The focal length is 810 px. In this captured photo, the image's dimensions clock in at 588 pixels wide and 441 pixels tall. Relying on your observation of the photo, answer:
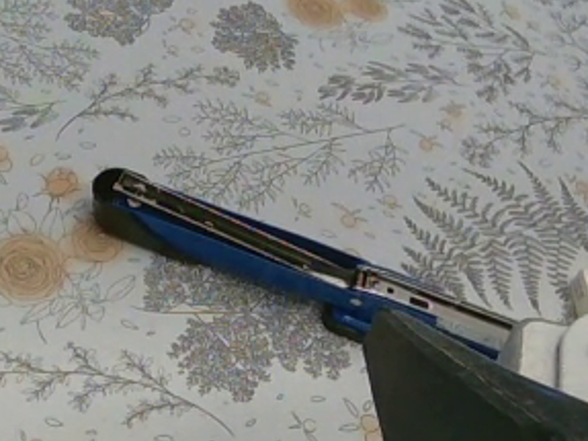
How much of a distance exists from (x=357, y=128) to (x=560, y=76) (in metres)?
0.178

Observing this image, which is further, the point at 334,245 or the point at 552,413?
the point at 334,245

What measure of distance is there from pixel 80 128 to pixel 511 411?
38.3 cm

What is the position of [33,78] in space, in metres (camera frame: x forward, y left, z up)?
(0.454, 0.152, 0.083)

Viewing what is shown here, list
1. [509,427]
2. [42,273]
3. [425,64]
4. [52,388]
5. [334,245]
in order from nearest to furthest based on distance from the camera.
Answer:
[509,427], [52,388], [42,273], [334,245], [425,64]

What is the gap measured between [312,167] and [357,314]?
4.09 inches

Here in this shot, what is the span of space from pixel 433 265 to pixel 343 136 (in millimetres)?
96

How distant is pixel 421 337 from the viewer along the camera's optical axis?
0.132 m

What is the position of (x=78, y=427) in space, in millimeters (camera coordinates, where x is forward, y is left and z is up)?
(354, 97, -94)

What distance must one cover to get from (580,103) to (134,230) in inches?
13.69

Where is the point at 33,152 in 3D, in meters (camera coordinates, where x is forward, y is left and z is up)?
(0.426, 0.142, 0.037)

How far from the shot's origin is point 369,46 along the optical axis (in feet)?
1.851

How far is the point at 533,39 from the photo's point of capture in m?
0.625

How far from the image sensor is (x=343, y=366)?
1.377 feet

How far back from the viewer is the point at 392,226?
18.95 inches

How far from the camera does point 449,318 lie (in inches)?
16.60

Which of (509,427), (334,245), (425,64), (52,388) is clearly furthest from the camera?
(425,64)

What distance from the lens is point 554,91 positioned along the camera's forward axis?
0.598 meters

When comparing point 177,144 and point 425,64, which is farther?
point 425,64

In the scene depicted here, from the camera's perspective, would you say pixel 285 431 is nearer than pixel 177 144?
Yes

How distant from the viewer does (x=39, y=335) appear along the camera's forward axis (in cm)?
37.1

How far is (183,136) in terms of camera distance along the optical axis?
46.7 centimetres

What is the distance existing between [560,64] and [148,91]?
1.017ft
